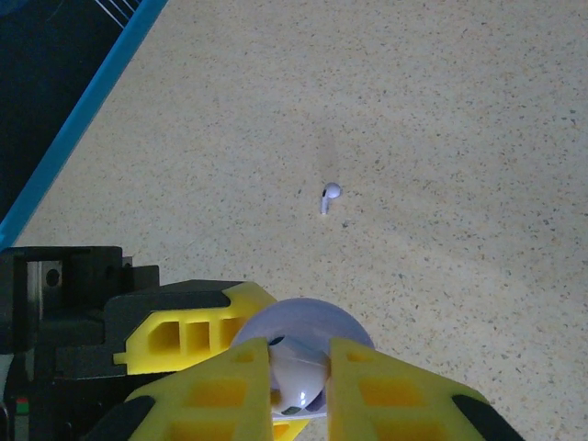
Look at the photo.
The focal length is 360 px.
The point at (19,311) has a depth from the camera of 0.118 meters.
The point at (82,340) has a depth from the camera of 0.112 meters.
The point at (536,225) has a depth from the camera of 0.292 meters.
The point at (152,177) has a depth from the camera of 0.472 meters.
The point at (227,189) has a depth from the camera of 0.420 meters.
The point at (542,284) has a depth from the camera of 0.277 meters.
